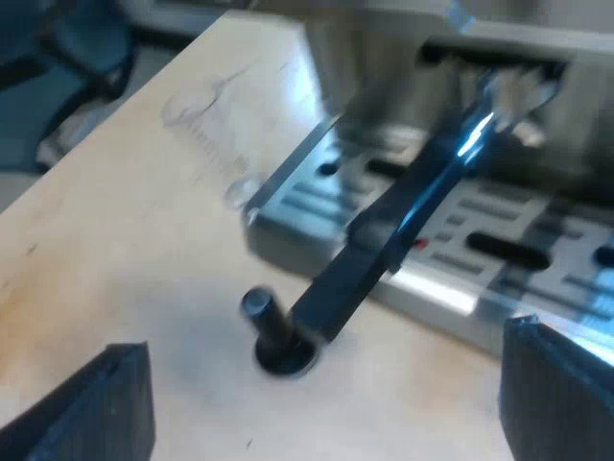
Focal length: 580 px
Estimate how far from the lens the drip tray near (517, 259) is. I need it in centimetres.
Approximately 36.9 cm.
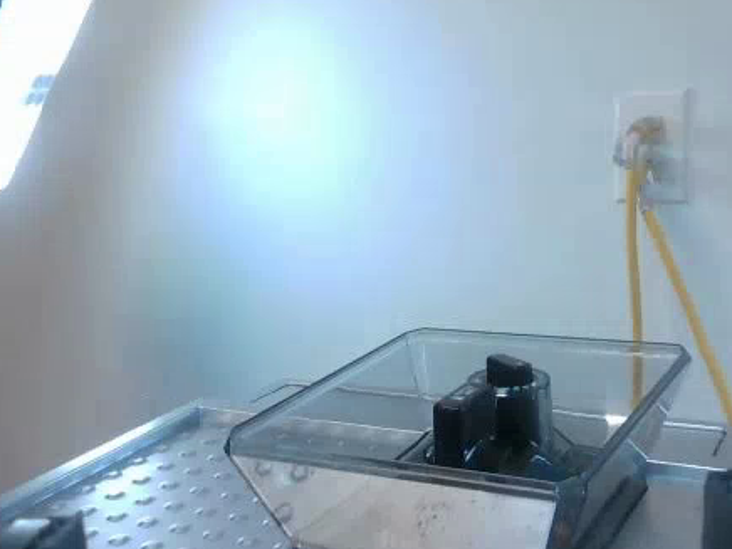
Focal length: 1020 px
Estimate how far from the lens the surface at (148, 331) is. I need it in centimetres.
Approximately 156.2 cm.
